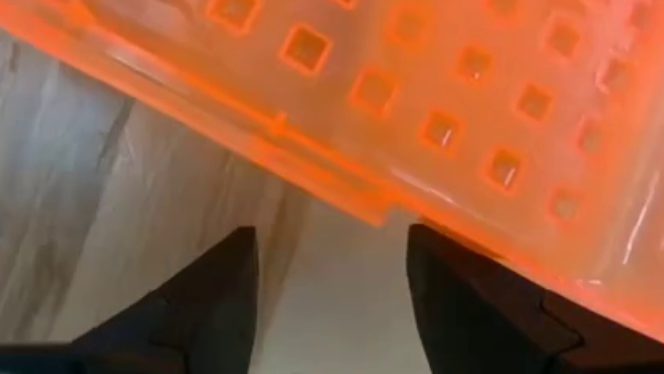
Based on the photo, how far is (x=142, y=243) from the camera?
4.33 inches

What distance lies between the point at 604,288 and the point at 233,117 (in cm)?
10.0

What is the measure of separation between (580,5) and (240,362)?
115 mm

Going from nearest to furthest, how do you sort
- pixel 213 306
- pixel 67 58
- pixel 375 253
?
1. pixel 213 306
2. pixel 67 58
3. pixel 375 253

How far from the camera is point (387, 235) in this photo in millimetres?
124

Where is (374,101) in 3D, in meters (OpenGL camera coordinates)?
(0.009, 0.020, -0.118)

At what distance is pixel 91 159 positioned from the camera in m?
0.107

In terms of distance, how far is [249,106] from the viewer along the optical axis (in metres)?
0.112

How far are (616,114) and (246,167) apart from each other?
0.093 metres

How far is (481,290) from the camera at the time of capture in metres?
0.078

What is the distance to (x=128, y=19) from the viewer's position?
105 mm

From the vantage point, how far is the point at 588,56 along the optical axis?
13.1 centimetres

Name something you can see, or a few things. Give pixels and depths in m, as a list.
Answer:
- orange lid [418,43]: 0.120 m

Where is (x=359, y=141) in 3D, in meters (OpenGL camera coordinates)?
(0.006, 0.010, -0.118)

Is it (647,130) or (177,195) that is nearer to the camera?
(177,195)

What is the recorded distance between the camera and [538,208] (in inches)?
5.05

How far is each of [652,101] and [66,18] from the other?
0.141 m

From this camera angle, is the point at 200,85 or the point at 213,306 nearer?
the point at 213,306
